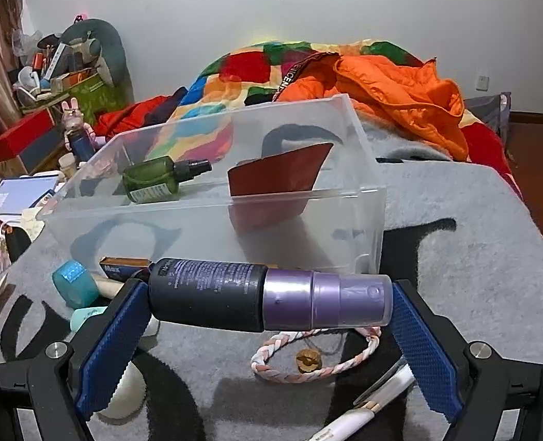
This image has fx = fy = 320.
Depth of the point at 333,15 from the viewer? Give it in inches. 56.2 in
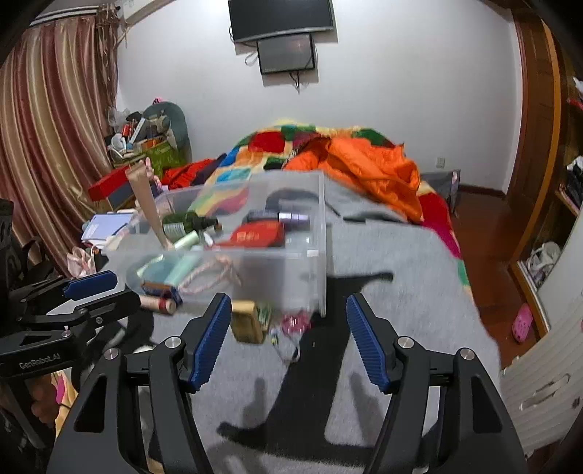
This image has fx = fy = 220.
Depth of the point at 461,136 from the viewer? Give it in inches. 51.4 in
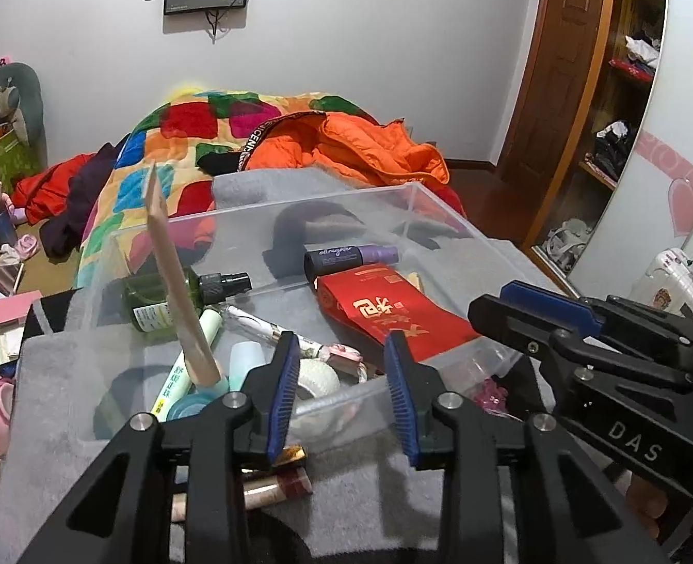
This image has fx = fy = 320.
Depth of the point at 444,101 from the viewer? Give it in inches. 69.8 in
